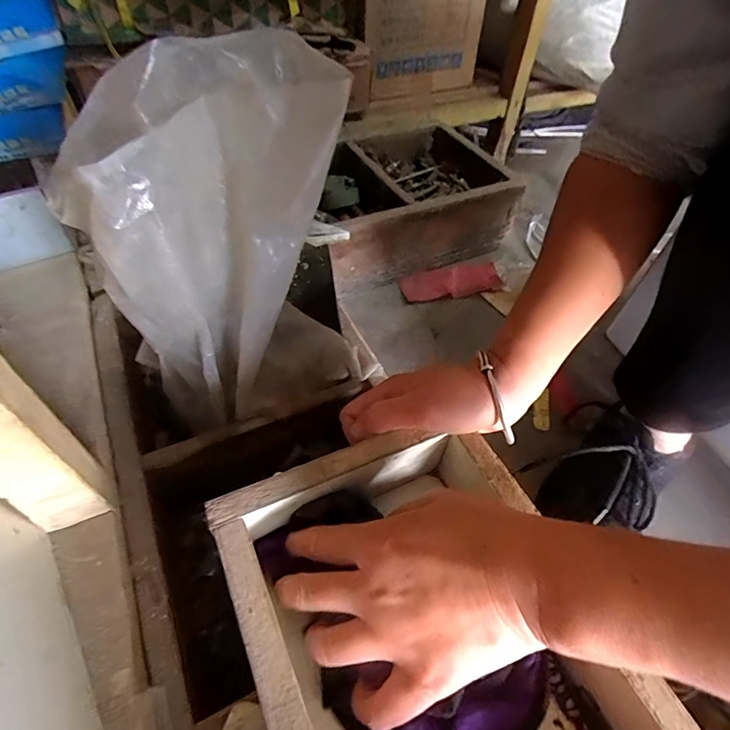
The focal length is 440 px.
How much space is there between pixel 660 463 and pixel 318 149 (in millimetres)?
385

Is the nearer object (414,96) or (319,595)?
(319,595)

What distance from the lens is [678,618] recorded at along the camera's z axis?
0.507ft

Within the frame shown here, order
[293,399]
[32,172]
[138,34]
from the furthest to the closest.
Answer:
1. [138,34]
2. [32,172]
3. [293,399]

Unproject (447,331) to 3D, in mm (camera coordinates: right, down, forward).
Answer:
(116, -47, 616)

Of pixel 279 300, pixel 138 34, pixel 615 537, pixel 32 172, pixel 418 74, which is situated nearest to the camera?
pixel 615 537

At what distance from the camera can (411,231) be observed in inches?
24.08

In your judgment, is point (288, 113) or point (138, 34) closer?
point (288, 113)

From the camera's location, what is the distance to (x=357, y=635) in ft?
0.683

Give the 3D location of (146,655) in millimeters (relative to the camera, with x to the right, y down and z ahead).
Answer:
(-127, 168, 254)

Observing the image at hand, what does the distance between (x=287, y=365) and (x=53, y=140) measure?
0.326 m

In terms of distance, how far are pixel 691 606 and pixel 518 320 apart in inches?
6.95

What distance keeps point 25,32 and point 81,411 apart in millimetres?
327

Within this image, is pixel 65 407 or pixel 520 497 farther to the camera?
pixel 65 407

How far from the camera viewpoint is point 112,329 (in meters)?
0.420

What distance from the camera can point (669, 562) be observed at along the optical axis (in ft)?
0.558

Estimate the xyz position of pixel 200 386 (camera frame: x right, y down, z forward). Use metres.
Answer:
(-0.136, 0.018, 0.361)

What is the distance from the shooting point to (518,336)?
0.286 meters

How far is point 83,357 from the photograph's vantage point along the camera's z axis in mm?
382

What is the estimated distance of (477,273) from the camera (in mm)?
679

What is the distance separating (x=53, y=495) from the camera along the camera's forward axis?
0.850ft

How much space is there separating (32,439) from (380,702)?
0.695 ft

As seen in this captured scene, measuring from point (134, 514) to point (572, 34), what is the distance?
0.964 meters
